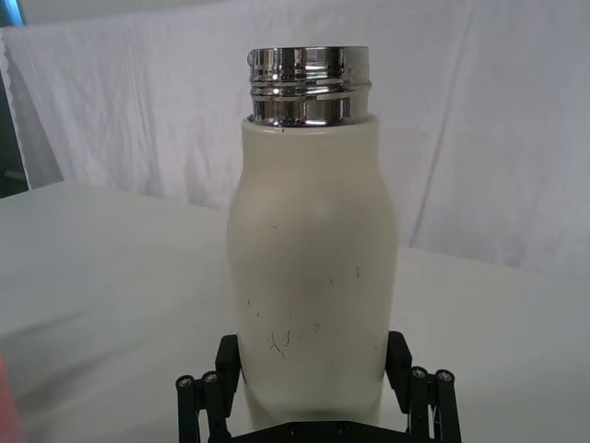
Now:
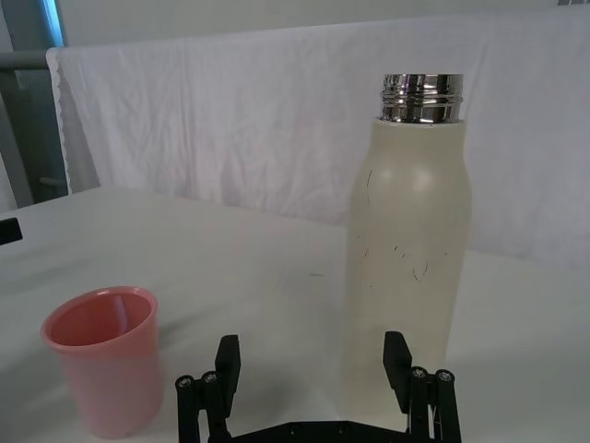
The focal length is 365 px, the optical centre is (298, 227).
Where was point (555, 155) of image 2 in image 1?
[554, 144]
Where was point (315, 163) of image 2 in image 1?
hidden
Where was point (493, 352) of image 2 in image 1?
[468, 402]
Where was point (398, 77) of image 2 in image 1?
[267, 53]
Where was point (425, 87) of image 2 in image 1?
[308, 68]
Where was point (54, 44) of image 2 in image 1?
[12, 22]
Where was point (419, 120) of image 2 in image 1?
[305, 122]
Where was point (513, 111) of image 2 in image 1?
[504, 91]
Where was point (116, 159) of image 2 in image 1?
[76, 151]
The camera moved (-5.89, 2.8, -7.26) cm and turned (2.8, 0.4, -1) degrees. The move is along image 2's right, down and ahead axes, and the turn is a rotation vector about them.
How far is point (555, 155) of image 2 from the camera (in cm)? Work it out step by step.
In image 1: (554, 144)
Lens distortion: small
With the camera's turn undone = (554, 144) rotated by (-2.8, -0.4, 1) degrees = (549, 167)
Disparity in y = 167 − 155 = 12 px
Pixels from centre = 167 − 227 = -60 px
Depth = (focal length × move down − pixels from centre × move ahead) ÷ disparity = (365 × 2.8 − (-60) × (-7.26)) ÷ 12 = (1022 − 435.6) ÷ 12 = 586.4 ÷ 12 = 48.9 cm
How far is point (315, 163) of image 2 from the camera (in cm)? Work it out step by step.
In image 1: hidden, so can't triangulate
Estimated depth ≈ 66.0 cm
